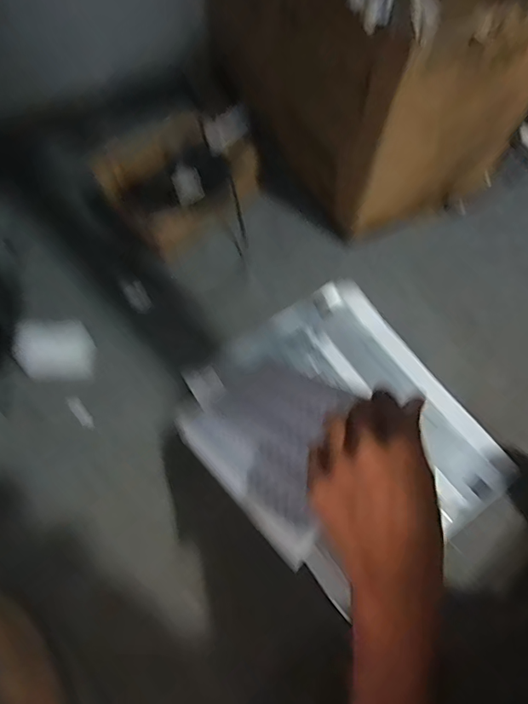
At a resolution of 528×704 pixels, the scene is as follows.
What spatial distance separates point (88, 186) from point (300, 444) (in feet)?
1.93

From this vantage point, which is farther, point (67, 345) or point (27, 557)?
point (67, 345)

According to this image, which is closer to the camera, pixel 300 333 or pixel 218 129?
pixel 300 333

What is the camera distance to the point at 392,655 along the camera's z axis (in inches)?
10.86

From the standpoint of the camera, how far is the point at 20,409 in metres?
0.60

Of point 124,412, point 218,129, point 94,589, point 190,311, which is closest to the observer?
point 94,589

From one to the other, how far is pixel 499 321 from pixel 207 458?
0.52 meters

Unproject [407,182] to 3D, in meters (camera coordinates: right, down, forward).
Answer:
(0.212, -0.250, 0.715)

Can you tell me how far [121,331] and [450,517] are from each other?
19.04 inches

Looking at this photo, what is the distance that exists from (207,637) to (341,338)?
1.311ft

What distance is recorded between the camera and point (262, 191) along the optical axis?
30.59 inches

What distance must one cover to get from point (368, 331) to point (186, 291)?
0.881ft

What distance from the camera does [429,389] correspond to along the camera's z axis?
25.80 inches

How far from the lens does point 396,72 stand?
53.2 centimetres

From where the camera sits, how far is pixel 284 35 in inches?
25.68

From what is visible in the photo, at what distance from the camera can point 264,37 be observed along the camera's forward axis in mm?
693

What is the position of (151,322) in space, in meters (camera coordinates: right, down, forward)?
(-0.160, -0.042, 0.682)

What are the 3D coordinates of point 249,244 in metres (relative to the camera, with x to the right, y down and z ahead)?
(-0.024, -0.171, 0.766)

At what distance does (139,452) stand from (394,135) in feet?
1.67

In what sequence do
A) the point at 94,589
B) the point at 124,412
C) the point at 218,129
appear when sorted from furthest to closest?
the point at 218,129 → the point at 124,412 → the point at 94,589

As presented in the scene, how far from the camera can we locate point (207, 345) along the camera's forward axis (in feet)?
2.19

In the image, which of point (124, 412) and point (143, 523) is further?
point (124, 412)

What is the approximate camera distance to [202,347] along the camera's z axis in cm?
66.6
